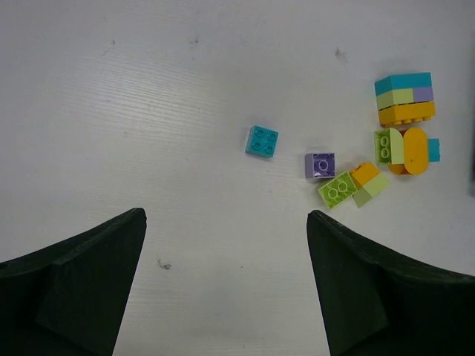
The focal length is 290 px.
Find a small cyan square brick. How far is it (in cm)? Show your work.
Position in the image: (263, 141)
Endpoints: (258, 156), (265, 128)
Size in pixels = sqrt((265 - 258)**2 + (156 - 128)**2) = 29 px
Actual size ~ 3.5 cm
Distance = focal length * actual size / size in pixels = 290 * 3.5 / 29 = 35.0 cm
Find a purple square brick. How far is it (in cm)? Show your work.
Position in the image: (320, 165)
Endpoints: (305, 166), (335, 166)
Size in pixels = 335 - 305 = 30 px
Actual size ~ 3.7 cm
Distance = focal length * actual size / size in pixels = 290 * 3.7 / 30 = 35.8 cm
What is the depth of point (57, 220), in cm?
31.7
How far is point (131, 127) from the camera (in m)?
0.333
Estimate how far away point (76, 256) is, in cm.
8.7
